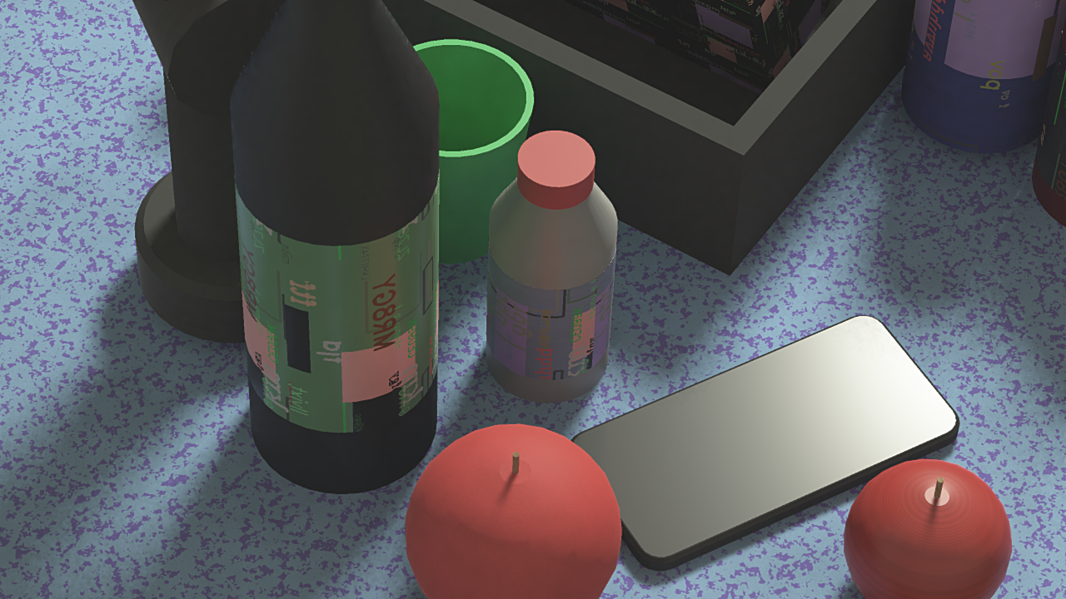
> I'd like the distance from the camera to point (176, 42). No need to be exact.
118 centimetres
> Estimate depth: the phone near (767, 440). No need to be exact.
128 centimetres
> Could you tell me how far apart point (176, 42) and the bottle near (550, 273) really are? No need to be exact.
17 centimetres
> Estimate the true distance between the phone near (767, 440) and point (993, 152). No need to be exact.
20 centimetres
